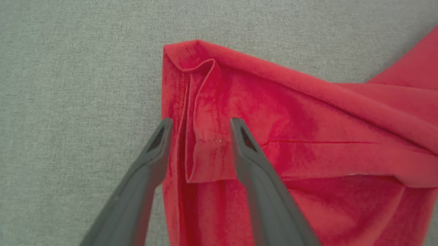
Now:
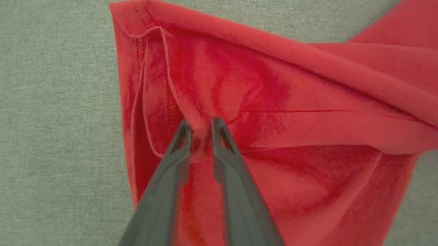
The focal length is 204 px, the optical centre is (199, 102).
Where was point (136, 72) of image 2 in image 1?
[177, 101]
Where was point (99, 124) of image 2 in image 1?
[138, 147]
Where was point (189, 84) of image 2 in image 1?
[226, 114]
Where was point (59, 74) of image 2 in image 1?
[104, 99]
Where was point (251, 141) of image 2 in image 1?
[281, 169]
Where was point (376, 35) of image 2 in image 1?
[391, 78]
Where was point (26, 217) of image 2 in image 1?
[59, 236]
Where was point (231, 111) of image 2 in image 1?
[263, 142]
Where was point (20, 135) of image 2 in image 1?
[62, 153]
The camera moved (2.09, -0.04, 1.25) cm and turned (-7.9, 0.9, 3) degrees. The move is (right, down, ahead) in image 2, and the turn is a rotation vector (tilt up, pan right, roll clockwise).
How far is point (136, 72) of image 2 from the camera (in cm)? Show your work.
Match in image 1: (177, 101)
Lens distortion: small
Without the rotation = (177, 101) rotated by (7.9, -0.9, -3) degrees = (173, 74)
Parallax in x = 173 − 136 = 37 px
Pixels from centre = 173 − 199 = -26 px
Depth = (focal length × move right − pixels from centre × move ahead) ÷ parallax = (204 × 2.09 − (-26) × 1.25) ÷ 37 = (426.36 − (-32.5)) ÷ 37 = 458.86 ÷ 37 = 12.4 cm
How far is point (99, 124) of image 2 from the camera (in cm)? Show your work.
Match in image 1: (138, 147)
Lens distortion: small
Without the rotation = (138, 147) rotated by (7.9, -0.9, -3) degrees = (138, 121)
Parallax in x = 138 − 99 = 39 px
Pixels from centre = 138 − 199 = -61 px
Depth = (focal length × move right − pixels from centre × move ahead) ÷ parallax = (204 × 2.09 − (-61) × 1.25) ÷ 39 = (426.36 − (-76.25)) ÷ 39 = 502.61 ÷ 39 = 12.9 cm
